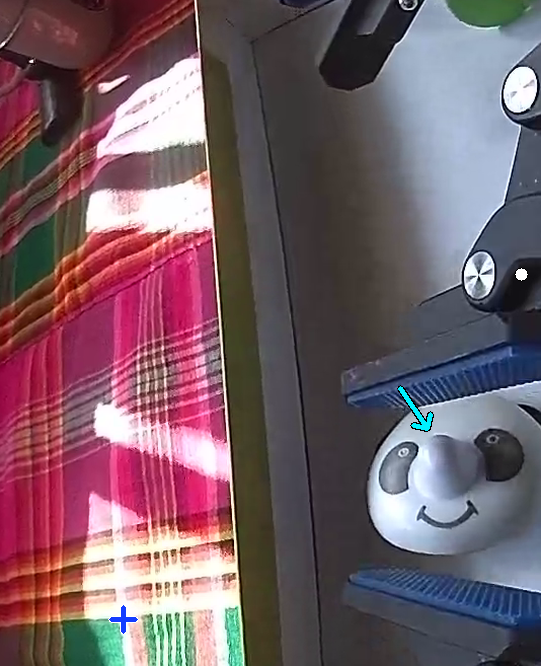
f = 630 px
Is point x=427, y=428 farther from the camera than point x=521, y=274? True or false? true
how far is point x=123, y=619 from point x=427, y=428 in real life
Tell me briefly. It's about 13 cm.
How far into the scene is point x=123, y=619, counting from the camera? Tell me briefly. Close to 19 cm.
